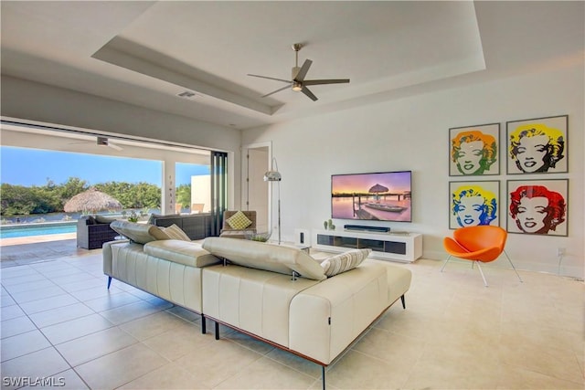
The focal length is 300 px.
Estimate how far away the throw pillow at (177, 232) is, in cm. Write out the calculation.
Edges: (160, 227), (190, 241)
Actual span ≈ 37.9 cm
Span in the image = √((190 - 160)² + (241 - 227)²) = 33 px
Depth = focal length × actual span / span in the image = 300 × 37.9 / 33 = 344.5 cm
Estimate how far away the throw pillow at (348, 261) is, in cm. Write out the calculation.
Edges: (322, 267), (370, 250)
Actual span ≈ 39.0 cm
Span in the image = √((370 - 322)² + (267 - 250)²) = 51 px
Depth = focal length × actual span / span in the image = 300 × 39.0 / 51 = 229.4 cm
